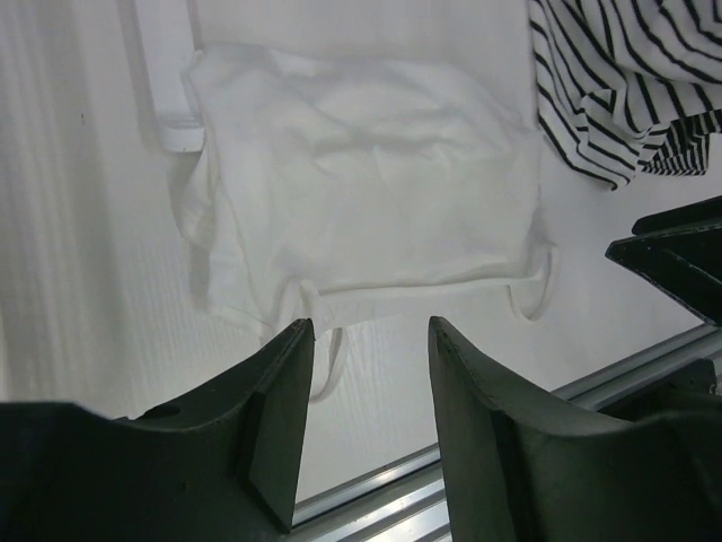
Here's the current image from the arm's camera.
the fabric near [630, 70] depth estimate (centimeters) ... 41.2
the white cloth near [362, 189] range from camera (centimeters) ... 31.2
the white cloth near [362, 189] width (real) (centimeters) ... 19.7
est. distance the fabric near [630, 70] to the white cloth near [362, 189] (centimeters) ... 30.1
